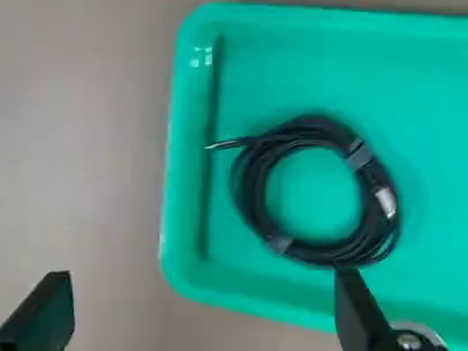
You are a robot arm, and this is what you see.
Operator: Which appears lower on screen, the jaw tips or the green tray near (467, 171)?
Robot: In the picture, the jaw tips appear lower than the green tray near (467, 171).
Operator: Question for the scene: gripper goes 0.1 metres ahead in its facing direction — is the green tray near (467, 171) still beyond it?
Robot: Yes.
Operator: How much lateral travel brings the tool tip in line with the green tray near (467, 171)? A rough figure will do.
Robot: Just about 0.20 metres right.
